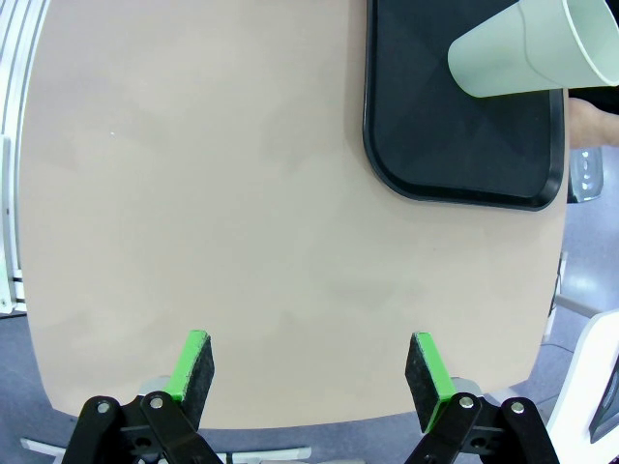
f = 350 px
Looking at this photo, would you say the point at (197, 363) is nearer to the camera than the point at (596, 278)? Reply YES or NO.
YES
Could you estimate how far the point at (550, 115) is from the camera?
about 337 mm
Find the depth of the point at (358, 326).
about 329 mm
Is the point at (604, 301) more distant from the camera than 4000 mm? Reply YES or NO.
NO
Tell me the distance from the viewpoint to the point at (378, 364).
about 343 mm
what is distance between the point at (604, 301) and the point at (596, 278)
about 260 mm
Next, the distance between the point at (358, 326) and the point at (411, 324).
about 59 mm
